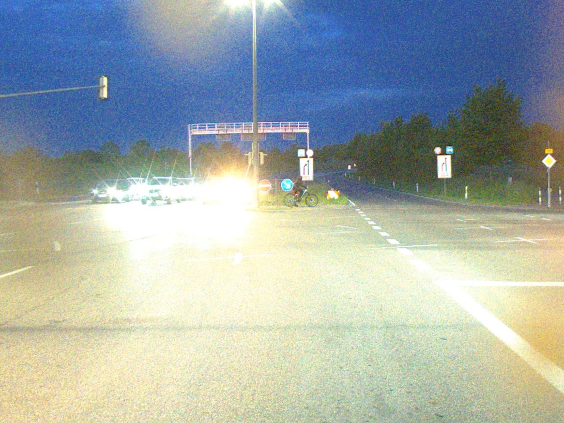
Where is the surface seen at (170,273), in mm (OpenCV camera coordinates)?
(-1843, 986, 13231)

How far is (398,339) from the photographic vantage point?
25.1ft

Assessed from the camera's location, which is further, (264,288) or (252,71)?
(252,71)

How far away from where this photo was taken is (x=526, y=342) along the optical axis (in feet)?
24.4

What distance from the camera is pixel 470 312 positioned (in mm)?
9177

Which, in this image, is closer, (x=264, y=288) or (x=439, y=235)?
(x=264, y=288)

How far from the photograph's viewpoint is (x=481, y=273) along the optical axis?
13191 mm

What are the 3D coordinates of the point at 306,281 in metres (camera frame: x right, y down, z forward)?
(0.38, 1.03, 12.07)

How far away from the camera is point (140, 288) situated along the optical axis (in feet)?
37.7

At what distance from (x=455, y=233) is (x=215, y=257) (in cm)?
1007

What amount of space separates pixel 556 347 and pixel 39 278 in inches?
327

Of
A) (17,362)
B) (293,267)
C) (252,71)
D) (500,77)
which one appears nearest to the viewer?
(17,362)

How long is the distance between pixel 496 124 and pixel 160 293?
5958 cm

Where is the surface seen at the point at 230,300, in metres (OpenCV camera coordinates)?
(-0.67, 1.11, 10.34)

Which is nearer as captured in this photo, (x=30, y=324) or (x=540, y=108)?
(x=30, y=324)

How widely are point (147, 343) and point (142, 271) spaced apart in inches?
236

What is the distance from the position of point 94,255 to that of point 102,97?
2763 cm

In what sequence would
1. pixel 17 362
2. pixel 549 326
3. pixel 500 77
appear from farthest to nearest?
pixel 500 77 > pixel 549 326 > pixel 17 362

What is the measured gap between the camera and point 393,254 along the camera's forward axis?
16.7 m

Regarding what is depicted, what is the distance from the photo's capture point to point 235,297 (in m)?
10.4

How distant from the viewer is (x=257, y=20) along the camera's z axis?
139ft

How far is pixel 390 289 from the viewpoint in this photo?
37.0ft

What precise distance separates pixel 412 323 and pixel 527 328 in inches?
48.3
